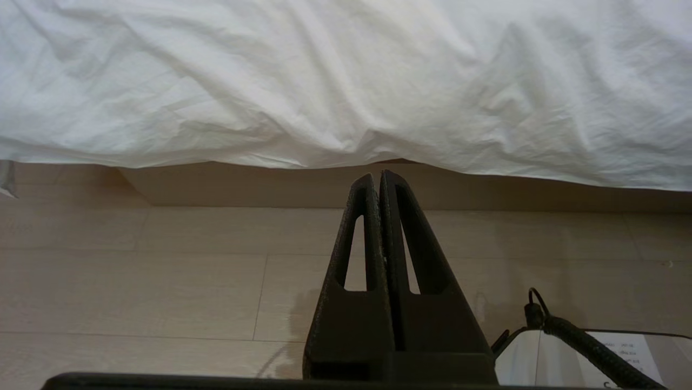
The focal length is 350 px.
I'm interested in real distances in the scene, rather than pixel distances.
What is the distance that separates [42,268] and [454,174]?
99.9 cm

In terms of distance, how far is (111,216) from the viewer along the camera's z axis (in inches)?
36.15

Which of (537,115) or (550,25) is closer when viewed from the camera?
(550,25)

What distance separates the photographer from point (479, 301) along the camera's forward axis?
781mm

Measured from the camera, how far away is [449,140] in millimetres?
457

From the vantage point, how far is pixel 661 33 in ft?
1.296

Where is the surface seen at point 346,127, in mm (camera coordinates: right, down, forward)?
(-1, -92, 443)

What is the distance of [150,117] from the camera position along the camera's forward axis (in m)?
0.449

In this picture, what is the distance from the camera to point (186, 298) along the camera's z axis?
797 mm

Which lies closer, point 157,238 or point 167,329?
point 167,329

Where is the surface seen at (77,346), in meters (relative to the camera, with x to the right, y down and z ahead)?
(-0.578, 0.312, 0.748)

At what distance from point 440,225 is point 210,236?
57.5 centimetres

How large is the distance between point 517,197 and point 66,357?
3.481 ft

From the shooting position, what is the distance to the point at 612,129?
1.436ft

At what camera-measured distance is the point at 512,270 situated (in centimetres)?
81.5

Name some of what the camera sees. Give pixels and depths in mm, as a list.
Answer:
- bed [324, 186]: 831 mm

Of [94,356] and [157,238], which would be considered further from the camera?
[157,238]

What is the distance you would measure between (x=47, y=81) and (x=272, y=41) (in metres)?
0.296
